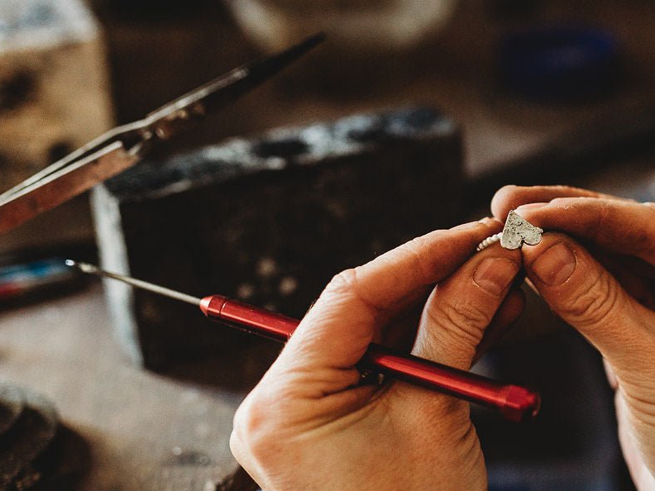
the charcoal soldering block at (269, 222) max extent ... 14.5 centimeters.
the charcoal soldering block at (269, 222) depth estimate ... 56.3 centimeters.
